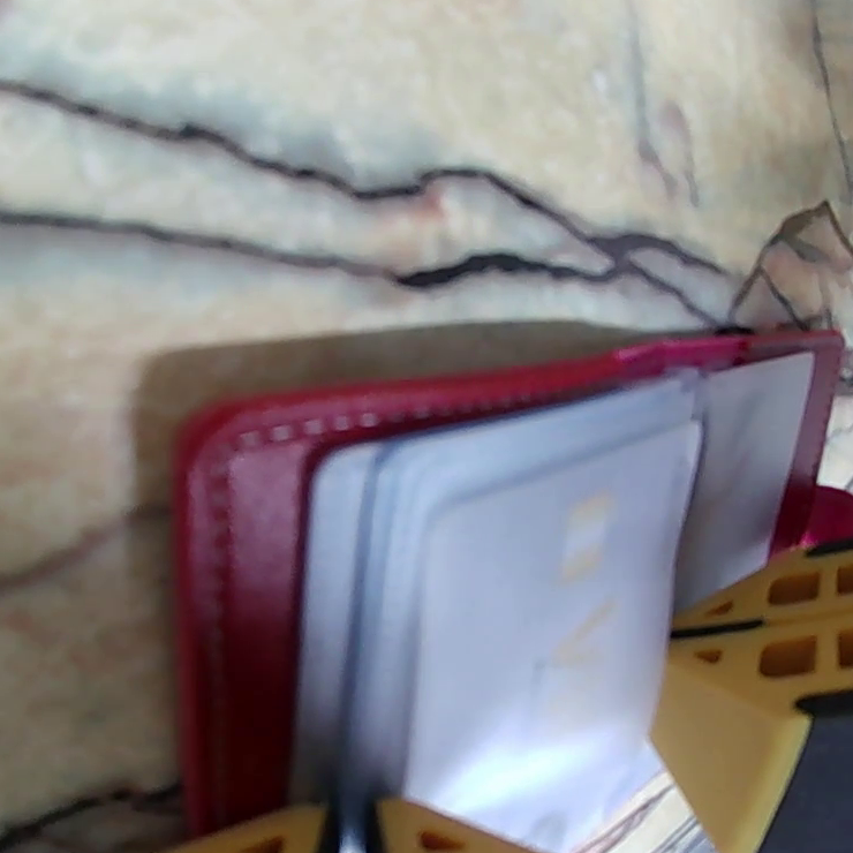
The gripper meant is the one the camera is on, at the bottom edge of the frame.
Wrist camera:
how much distance between gripper fingers and the red card holder at (248, 459)
[A] 0.032 m [B] 0.052 m [C] 0.084 m [D] 0.138 m
B
